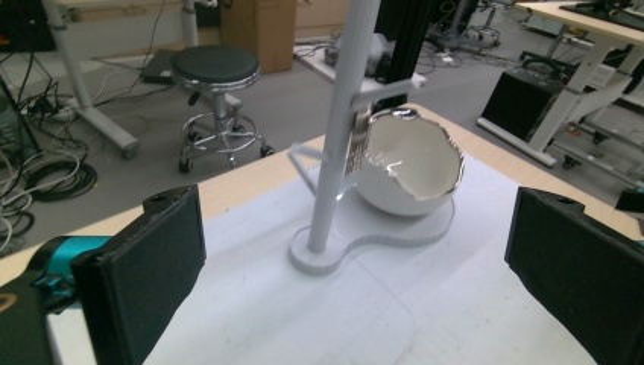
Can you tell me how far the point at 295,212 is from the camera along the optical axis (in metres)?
0.41

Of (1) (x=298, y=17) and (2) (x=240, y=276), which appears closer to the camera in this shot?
(2) (x=240, y=276)

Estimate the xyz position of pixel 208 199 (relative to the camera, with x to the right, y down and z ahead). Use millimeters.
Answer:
(-146, 22, 423)

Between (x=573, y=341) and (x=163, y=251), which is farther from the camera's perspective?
(x=573, y=341)

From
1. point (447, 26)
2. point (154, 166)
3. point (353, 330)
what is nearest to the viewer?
point (353, 330)

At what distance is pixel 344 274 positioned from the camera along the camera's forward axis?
34.9cm

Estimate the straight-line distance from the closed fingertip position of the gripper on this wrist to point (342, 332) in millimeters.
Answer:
229

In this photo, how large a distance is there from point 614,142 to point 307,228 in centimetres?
264.0

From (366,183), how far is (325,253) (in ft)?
0.30

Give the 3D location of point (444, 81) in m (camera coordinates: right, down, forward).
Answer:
(0.936, -0.776, 2.521)

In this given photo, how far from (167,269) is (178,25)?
6.350 ft

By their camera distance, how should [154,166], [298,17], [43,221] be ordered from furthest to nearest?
[298,17] → [154,166] → [43,221]

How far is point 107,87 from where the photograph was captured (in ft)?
6.00

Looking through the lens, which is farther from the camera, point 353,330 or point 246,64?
point 246,64

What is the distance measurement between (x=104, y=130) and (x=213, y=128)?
1.558 feet

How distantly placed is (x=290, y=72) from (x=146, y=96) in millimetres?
951

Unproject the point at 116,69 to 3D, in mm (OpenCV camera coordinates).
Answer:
(-1263, -695, 2006)

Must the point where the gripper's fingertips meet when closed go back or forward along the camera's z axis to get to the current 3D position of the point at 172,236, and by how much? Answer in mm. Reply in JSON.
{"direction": "back", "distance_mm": 38}

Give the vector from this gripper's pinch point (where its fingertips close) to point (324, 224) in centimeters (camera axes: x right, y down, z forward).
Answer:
(-0.8, 3.3, 21.1)

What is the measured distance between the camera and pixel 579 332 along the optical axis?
0.07 metres

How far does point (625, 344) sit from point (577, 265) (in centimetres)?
1.6

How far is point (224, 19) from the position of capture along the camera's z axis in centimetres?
234.3

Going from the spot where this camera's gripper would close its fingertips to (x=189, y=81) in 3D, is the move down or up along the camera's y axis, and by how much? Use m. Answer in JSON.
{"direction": "up", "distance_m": 0.345}

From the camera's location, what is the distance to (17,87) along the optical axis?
163.7cm

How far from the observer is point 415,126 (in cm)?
41.3

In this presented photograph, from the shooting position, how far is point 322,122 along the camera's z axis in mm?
1849

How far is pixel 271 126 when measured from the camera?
174.8 centimetres
